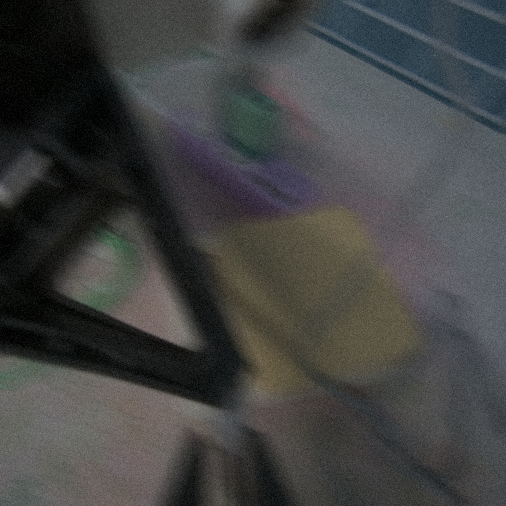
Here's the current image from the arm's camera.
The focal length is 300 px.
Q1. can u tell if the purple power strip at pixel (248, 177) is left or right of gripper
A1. right

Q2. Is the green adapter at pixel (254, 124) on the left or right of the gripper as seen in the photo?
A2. right

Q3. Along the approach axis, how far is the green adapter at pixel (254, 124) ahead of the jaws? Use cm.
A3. 22.6

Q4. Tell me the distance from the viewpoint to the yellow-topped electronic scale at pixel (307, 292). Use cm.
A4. 21.9

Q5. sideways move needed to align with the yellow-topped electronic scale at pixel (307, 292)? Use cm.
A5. right: 6.4

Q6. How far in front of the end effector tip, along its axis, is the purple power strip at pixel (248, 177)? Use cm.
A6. 23.0

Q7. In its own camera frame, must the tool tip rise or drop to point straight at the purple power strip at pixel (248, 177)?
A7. up

